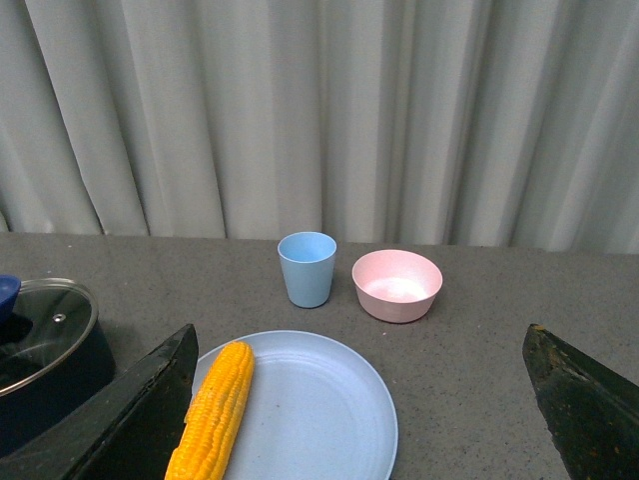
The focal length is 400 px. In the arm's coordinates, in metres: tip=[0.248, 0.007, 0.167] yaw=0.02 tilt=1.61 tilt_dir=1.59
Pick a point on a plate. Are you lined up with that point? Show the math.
Plate: at (320, 410)
Spot straight below the gripper: below the image
Offset right in the image ≈ -0.014 m
Offset up in the image ≈ 0.195 m
Image right, in the arm's axes = (cos(yaw), sin(yaw)) = (cos(0.02), sin(0.02)) = (1.000, 0.020)
Image up, in the arm's axes = (-sin(yaw), cos(yaw)) = (-0.020, 1.000)
Move = offset right · image right + offset up · image up = -0.014 · (1.000, 0.020) + 0.195 · (-0.020, 1.000) = (-0.018, 0.195) m
New position = tip + move = (0.248, 0.007) + (-0.018, 0.195) = (0.230, 0.202) m
Length of the move = √((-0.018)² + 0.195²) = 0.196 m
Lined up (within 0.02 m)? 0.196 ≥ 0.02, so no
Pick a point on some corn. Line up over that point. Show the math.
Corn: at (215, 410)
Spot straight below the gripper: below the image
Offset right in the image ≈ -0.105 m
Offset up in the image ≈ 0.159 m
Image right, in the arm's axes = (cos(yaw), sin(yaw)) = (cos(0.02), sin(0.02)) = (1.000, 0.020)
Image up, in the arm's axes = (-sin(yaw), cos(yaw)) = (-0.020, 1.000)
Move = offset right · image right + offset up · image up = -0.105 · (1.000, 0.020) + 0.159 · (-0.020, 1.000) = (-0.108, 0.157) m
New position = tip + move = (0.248, 0.007) + (-0.108, 0.157) = (0.140, 0.164) m
Length of the move = √((-0.108)² + 0.157²) = 0.191 m
Already lined up (within 0.02 m)? 0.191 ≥ 0.02, so no
